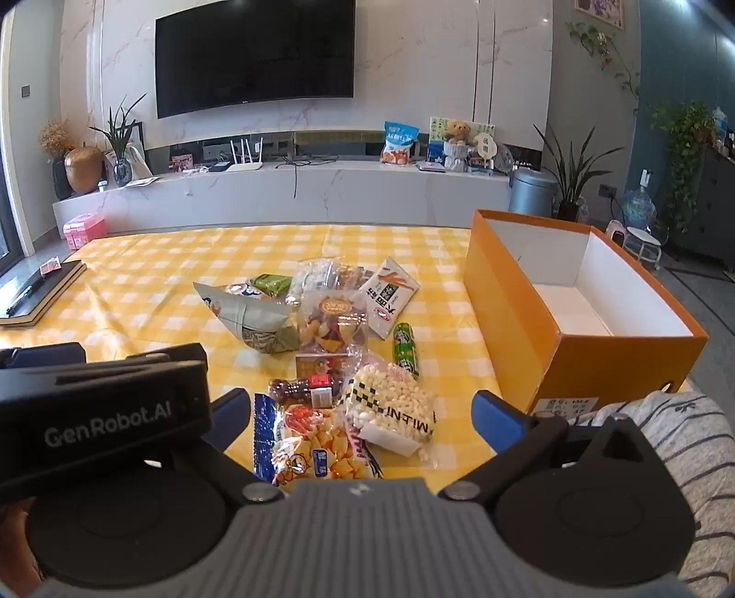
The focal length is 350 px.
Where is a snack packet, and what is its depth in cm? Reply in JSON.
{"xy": [389, 289], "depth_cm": 44.3}
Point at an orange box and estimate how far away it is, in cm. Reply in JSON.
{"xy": [575, 322], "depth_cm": 42.9}
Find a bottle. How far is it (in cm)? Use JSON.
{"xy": [639, 210], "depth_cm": 169.6}
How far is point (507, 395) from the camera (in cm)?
30.7
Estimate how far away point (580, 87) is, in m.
1.512
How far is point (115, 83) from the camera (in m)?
1.486
